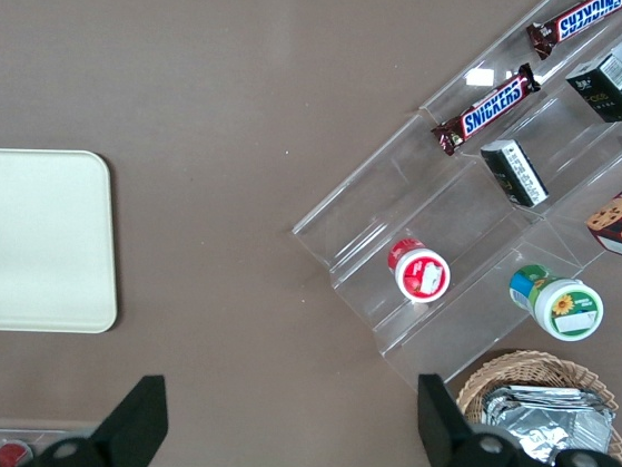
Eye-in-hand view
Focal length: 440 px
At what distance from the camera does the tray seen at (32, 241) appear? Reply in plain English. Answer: Somewhere near 62.4 cm.
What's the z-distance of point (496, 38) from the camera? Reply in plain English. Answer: 54.6 cm, roughly.
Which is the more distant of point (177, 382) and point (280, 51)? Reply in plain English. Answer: It's point (177, 382).
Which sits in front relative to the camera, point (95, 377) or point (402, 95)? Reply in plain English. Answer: That's point (402, 95).
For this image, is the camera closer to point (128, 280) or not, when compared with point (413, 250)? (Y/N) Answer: N
